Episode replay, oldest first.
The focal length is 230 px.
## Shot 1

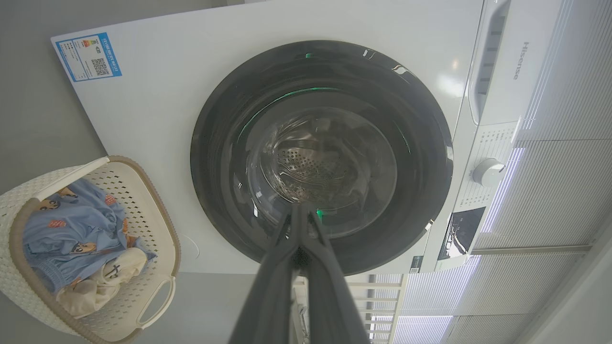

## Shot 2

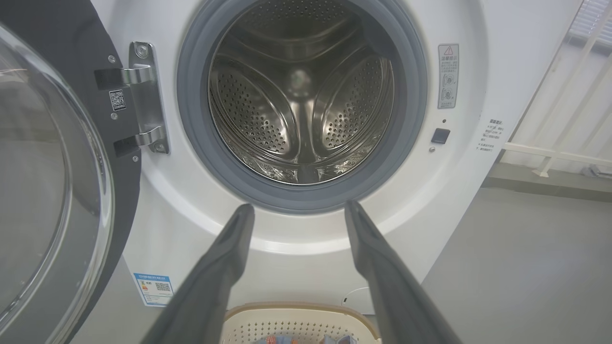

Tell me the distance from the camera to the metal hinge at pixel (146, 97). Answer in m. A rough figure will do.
0.28
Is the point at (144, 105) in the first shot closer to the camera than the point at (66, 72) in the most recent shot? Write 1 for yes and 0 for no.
0
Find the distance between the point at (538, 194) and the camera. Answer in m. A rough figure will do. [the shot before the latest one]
1.56
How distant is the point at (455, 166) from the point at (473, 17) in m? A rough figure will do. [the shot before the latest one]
0.24
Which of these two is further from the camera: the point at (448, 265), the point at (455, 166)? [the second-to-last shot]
point at (448, 265)
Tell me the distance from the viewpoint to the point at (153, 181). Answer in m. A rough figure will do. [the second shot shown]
0.34
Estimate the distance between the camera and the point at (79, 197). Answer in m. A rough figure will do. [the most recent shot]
0.19
